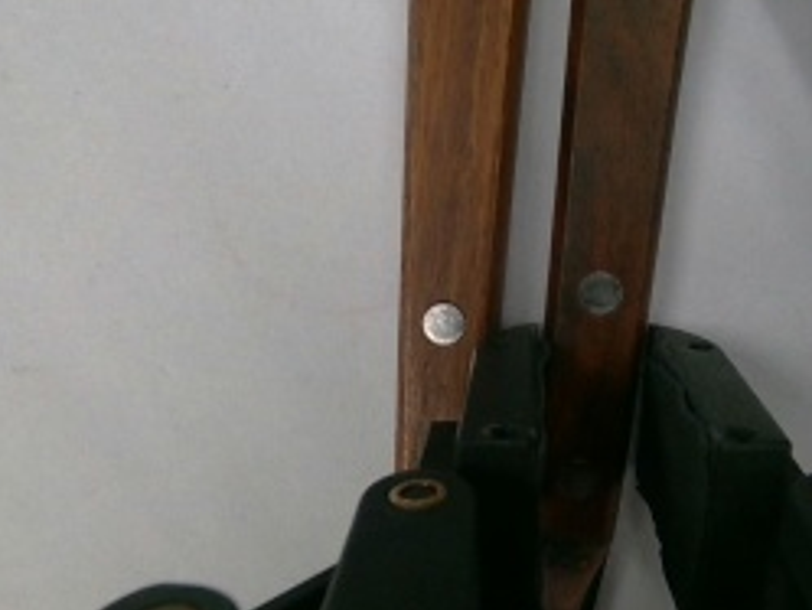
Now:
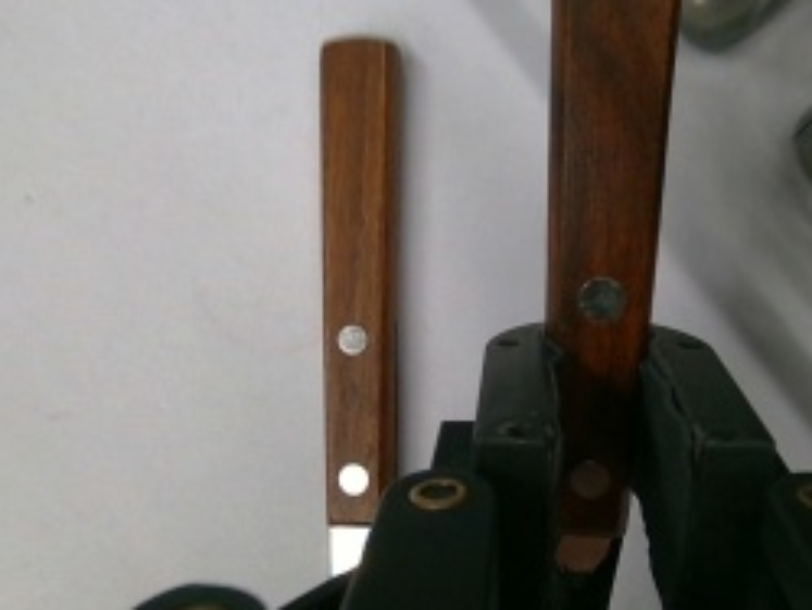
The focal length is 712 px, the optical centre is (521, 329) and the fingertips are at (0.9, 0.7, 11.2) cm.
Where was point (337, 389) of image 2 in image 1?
[418, 389]
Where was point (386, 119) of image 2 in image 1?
out of view
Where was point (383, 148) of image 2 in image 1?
[508, 38]
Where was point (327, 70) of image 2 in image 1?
out of view
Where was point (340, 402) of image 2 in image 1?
[422, 407]
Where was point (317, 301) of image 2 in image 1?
[394, 262]
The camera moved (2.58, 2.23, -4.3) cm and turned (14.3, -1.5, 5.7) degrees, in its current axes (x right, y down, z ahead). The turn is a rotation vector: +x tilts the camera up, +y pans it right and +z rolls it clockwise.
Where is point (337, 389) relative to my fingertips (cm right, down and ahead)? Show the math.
Same point in image 1: (418, 389)
Lens distortion: small
With the camera's turn undone = (418, 389) rotated by (-14.3, 1.5, -5.7) degrees = (448, 585)
Parallax in y = 585 - 389 = 196 px
Pixels from centre = 585 - 329 = 256 px
Depth = (focal length * move down - pixels from centre * move ahead) / parallax = (712 * 2.23 - 256 * (-4.3)) / 196 = (1587.76 - (-1100.8)) / 196 = 2688.56 / 196 = 13.7 cm
Right of the camera = (x - centre x) * depth / focal length = (337 - 521) * 13.7 / 712 = -3.5 cm
Down from the camera = (y - centre y) * depth / focal length = (389 - 329) * 13.7 / 712 = 1.2 cm
Offset = (right, down, depth) - fingertips = (-3.5, 1.2, 13.7) - (0.9, 0.7, 11.2) = (-4.4, 0.5, 2.5) cm
If I closed now, would that point be between the fingertips? no
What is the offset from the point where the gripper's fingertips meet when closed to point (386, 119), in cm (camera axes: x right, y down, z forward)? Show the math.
Same point in image 1: out of view, so can't triangulate
Depth by eye ≈ 14.2 cm
Right of the camera = (x - centre x) * depth / focal length = (386 - 521) * 14.2 / 712 = -2.7 cm
Down from the camera = (y - centre y) * depth / focal length = (119 - 329) * 14.2 / 712 = -4.2 cm
Offset = (right, down, depth) - fingertips = (-2.7, -4.2, 14.2) - (0.9, 0.7, 11.2) = (-3.6, -4.9, 3.0) cm
If I closed now, would that point be between the fingertips? no
